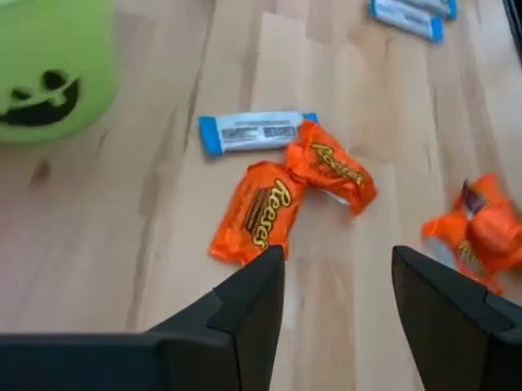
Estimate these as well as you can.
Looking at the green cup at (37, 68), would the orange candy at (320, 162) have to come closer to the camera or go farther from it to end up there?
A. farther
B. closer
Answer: B. closer
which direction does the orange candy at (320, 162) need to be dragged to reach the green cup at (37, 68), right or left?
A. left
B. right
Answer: A. left
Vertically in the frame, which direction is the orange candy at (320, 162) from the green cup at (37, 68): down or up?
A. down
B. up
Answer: A. down
